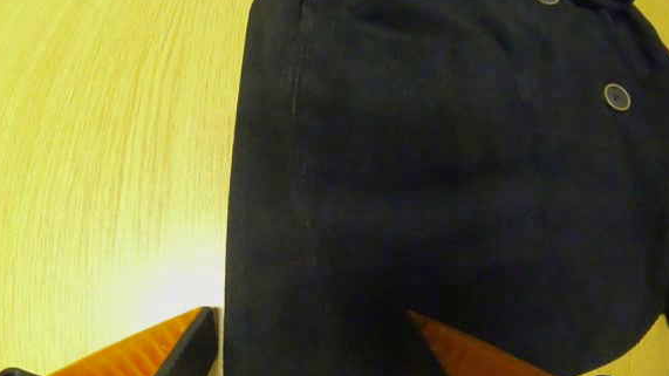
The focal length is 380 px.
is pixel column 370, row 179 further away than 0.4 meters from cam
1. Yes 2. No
2
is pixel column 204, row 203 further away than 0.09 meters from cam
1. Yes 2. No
1
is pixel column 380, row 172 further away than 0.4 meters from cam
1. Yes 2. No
2
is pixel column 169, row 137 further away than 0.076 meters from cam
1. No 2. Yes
2
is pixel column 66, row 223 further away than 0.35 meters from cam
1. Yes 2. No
2
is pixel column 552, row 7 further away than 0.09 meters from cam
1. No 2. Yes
2
